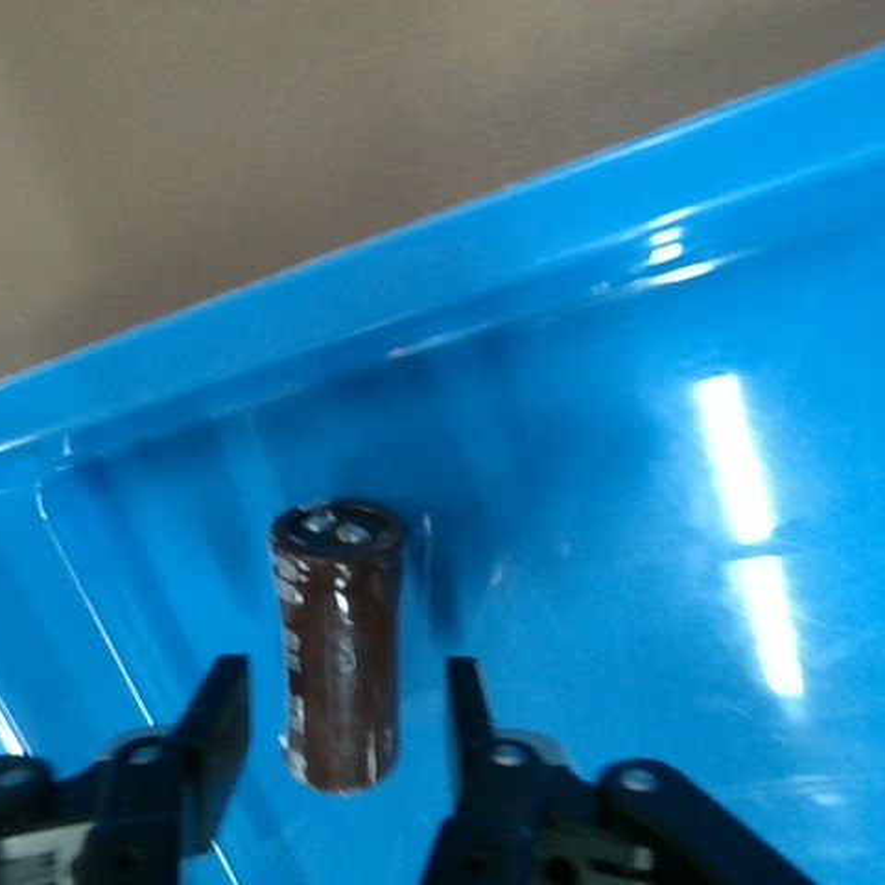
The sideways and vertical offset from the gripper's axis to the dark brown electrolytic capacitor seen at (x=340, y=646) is 0.0 centimetres to the left and 2.2 centimetres up.
